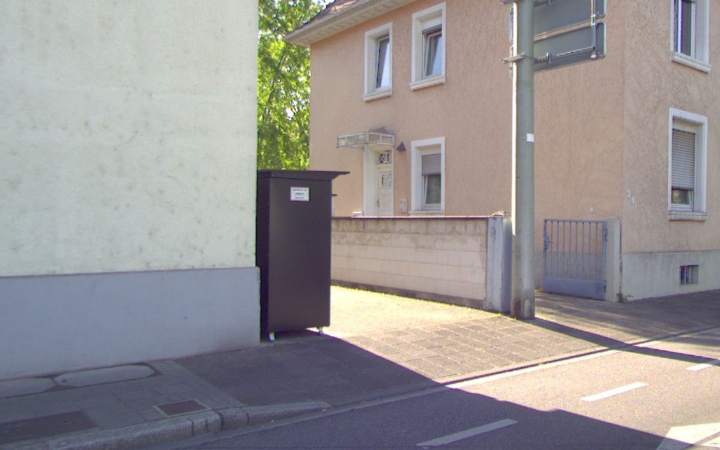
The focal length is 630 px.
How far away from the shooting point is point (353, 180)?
19.2 meters

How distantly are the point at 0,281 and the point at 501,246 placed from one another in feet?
21.7

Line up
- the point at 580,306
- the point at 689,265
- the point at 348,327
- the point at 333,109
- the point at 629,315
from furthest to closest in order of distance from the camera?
the point at 333,109, the point at 689,265, the point at 580,306, the point at 629,315, the point at 348,327

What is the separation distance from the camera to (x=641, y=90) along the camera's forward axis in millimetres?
12000

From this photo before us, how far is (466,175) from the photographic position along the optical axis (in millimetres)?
15244

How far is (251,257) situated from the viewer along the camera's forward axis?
7.33 m

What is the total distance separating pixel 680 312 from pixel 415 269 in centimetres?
468

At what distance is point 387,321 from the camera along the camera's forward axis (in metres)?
8.61

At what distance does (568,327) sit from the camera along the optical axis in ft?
28.8

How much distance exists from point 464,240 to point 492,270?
799mm

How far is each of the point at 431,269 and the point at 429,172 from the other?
6164 millimetres

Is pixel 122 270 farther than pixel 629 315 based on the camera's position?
No

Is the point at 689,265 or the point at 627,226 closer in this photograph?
the point at 627,226

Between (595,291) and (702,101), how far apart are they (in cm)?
515

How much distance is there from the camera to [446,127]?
15766mm

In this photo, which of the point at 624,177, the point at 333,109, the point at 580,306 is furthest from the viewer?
the point at 333,109

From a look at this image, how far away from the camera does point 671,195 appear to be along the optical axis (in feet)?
41.6

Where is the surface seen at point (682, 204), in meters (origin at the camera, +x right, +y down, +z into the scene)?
(7.16, -0.44, 13.46)

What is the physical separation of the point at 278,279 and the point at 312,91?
14.5 metres

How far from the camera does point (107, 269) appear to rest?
6.48 m

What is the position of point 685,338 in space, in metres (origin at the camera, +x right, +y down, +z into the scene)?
(4.51, 1.52, 8.40)

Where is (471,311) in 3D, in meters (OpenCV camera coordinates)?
(1.71, 1.27, 9.50)
